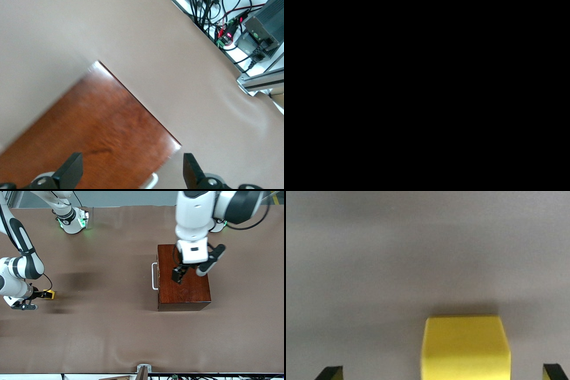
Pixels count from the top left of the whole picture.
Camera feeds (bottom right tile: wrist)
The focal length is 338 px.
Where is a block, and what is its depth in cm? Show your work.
Position in the image: (465, 369)
Endpoints: (420, 372), (511, 372)
Size in pixels = 511 - 420 = 91 px
True size ≈ 4.9 cm
Depth = focal length · true size / size in pixels = 338 · 4.9 / 91 = 18.2 cm
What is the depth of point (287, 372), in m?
0.233
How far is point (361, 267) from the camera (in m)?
0.216
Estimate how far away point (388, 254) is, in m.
0.215
